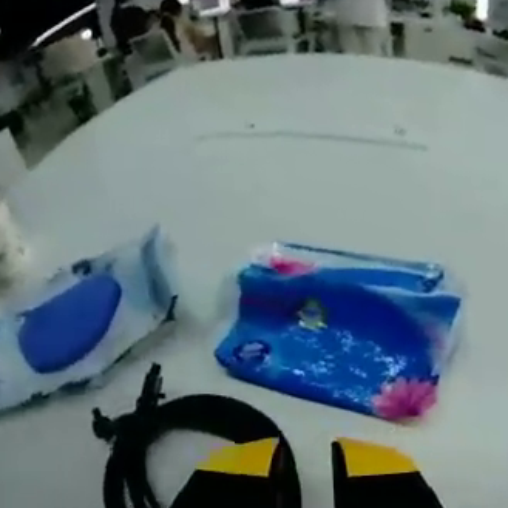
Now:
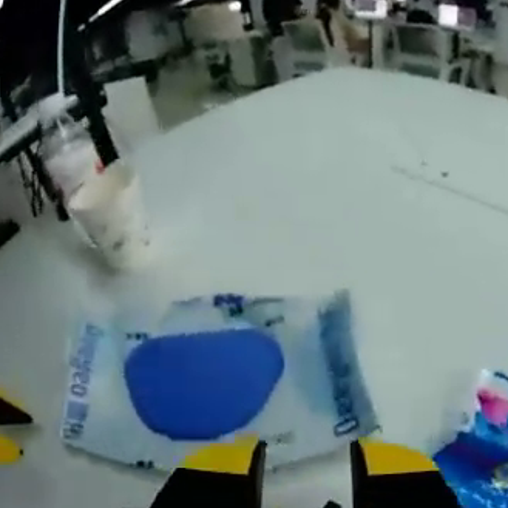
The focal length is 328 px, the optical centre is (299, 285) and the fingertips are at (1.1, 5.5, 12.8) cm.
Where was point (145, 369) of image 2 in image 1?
[32, 334]
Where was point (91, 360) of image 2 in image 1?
out of view
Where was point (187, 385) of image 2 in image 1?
[58, 329]
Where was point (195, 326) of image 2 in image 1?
[59, 290]
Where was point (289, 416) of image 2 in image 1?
[124, 321]
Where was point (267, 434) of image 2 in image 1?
[111, 338]
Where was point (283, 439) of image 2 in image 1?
[120, 338]
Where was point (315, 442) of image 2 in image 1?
[142, 330]
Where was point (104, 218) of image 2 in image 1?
out of view
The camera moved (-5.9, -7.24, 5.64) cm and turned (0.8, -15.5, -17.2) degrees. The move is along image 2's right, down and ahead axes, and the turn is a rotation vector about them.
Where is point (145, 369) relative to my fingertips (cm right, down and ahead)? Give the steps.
In image 1: (32, 334)
Lens distortion: too large to triangulate
Estimated depth ≈ 19.6 cm
Right of the camera ≈ -10.2 cm
Down from the camera ≈ 5.6 cm
Offset = (right, down, depth) - fingertips = (-10.2, 5.6, 19.6) - (1.1, 5.5, 12.8) = (-11.3, 0.1, 6.8) cm
Between the fingers? no
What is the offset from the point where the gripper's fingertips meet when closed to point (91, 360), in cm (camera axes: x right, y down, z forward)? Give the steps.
In image 1: out of view, so can't triangulate
Estimated depth ≈ 19.5 cm
Right of the camera ≈ -14.7 cm
Down from the camera ≈ 5.4 cm
Offset = (right, down, depth) - fingertips = (-14.7, 5.4, 19.5) - (1.1, 5.5, 12.8) = (-15.8, -0.1, 6.7) cm
Between the fingers? no
